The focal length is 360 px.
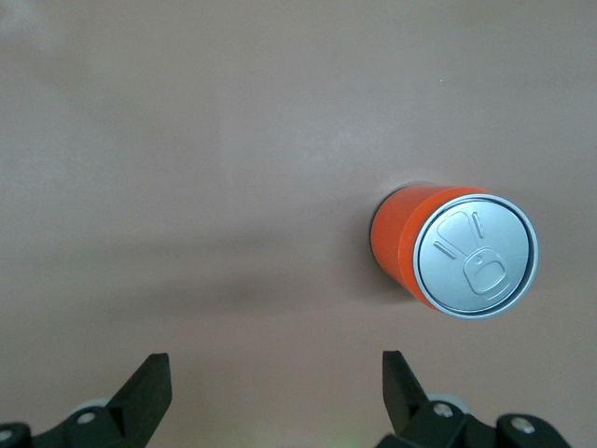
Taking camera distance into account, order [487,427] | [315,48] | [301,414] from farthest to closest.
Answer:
1. [301,414]
2. [315,48]
3. [487,427]

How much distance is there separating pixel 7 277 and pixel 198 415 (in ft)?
1.417

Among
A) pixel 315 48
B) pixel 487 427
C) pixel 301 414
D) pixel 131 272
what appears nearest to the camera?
pixel 487 427

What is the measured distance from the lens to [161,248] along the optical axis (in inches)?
25.51

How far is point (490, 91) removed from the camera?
0.628 meters

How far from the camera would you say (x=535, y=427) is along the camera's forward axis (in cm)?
9.5

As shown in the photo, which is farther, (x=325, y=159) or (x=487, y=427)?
(x=325, y=159)

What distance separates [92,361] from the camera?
673 millimetres

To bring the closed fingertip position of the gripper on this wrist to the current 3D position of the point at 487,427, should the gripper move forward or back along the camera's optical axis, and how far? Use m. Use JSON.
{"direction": "back", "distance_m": 0.056}

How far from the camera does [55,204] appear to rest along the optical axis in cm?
63.0

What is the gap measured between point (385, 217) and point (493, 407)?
1.541 ft

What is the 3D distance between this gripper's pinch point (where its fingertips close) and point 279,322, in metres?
0.526

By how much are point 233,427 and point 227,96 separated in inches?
24.50

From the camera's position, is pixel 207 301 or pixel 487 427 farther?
pixel 207 301

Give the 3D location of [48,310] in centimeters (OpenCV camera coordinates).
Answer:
(-46.4, 15.6, 65.6)

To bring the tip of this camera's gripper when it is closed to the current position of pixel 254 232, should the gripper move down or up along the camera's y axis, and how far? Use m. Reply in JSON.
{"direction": "up", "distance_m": 0.046}

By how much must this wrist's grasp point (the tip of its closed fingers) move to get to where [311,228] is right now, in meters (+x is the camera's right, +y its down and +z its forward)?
(0.029, -0.055, 0.488)

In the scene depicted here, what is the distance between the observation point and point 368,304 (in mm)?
676

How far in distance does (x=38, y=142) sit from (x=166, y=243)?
27.5 centimetres

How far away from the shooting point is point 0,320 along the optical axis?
65.5 cm

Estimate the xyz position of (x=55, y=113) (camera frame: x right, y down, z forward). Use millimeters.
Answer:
(-418, -191, 609)

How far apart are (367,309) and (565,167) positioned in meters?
0.444

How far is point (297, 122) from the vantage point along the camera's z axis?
2.052ft

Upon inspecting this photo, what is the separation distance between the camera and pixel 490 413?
71.5 cm

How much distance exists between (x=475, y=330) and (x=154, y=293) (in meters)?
0.610

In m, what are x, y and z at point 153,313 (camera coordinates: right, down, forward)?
(-0.272, 0.162, 0.664)
